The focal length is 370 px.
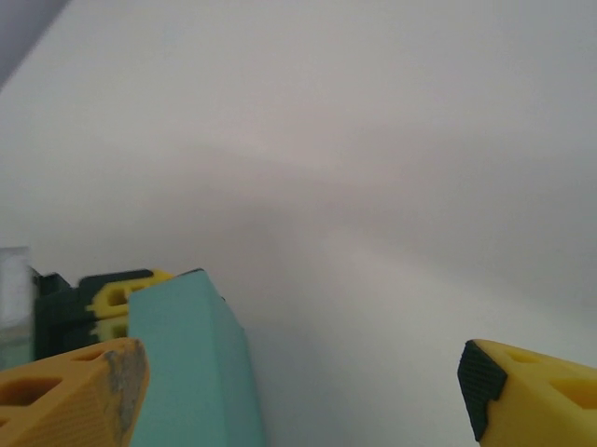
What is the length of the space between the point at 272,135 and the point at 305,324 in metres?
0.18

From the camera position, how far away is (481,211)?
0.843 ft

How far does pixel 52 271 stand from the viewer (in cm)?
37.1

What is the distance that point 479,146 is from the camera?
0.28m

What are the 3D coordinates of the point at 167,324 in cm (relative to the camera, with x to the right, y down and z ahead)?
(-6.4, 4.9, 17.4)

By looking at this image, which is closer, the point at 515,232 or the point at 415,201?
the point at 515,232

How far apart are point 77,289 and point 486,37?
363mm

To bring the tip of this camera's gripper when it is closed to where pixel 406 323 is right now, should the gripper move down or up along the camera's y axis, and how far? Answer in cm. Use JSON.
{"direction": "down", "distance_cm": 3.2}

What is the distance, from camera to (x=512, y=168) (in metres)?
0.26

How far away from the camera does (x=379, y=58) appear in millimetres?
342

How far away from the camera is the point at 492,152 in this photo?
271mm

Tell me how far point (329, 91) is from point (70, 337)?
0.931ft

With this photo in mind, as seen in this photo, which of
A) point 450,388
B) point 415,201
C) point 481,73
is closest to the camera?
point 450,388

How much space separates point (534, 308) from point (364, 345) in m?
0.11

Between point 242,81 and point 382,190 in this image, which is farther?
point 242,81

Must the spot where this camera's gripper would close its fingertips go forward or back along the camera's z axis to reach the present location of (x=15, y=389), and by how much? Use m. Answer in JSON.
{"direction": "back", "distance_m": 0.022}

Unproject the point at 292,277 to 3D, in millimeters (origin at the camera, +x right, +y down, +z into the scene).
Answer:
(-6, 42, 284)

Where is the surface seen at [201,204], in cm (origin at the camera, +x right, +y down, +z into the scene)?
(-9.3, -1.7, 34.2)

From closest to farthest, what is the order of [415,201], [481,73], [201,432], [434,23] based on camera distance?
[201,432]
[415,201]
[481,73]
[434,23]

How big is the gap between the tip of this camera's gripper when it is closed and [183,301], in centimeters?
10.6

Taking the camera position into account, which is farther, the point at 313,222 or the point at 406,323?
the point at 313,222

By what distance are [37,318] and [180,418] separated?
3.81 inches

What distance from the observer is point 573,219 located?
23.6 centimetres

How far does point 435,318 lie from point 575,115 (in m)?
0.18

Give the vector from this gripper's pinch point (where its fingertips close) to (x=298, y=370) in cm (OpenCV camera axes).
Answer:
(-0.2, 6.8, 16.1)

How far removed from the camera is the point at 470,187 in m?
0.27

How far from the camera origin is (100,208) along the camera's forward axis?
385 mm
